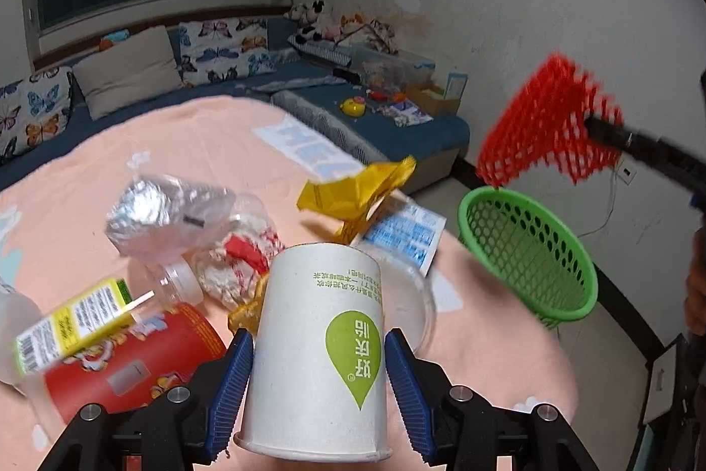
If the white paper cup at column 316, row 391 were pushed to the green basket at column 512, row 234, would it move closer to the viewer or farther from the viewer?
Farther
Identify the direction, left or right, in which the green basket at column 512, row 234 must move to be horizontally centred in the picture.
Left
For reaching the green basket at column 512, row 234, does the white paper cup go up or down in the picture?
Up
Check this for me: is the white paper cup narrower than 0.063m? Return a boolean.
True
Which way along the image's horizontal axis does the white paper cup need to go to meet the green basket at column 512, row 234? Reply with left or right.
Right
